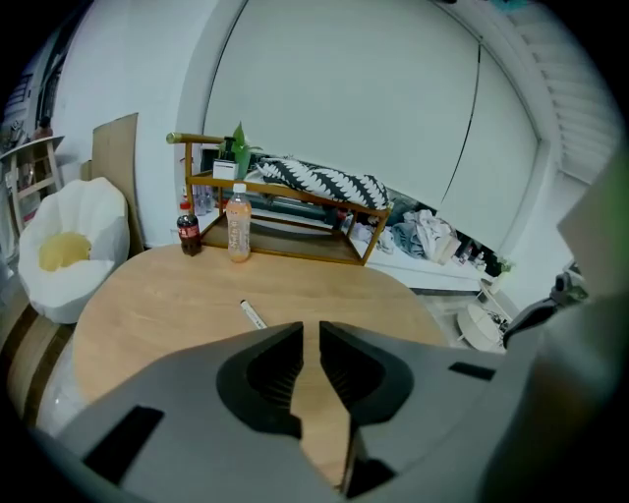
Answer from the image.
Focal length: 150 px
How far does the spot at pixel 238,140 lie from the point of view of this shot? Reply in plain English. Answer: The depth is 15.1 inches.
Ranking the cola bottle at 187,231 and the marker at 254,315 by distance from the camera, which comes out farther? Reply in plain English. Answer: The cola bottle is more distant.
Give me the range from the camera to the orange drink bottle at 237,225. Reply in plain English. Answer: About 13.9 inches.
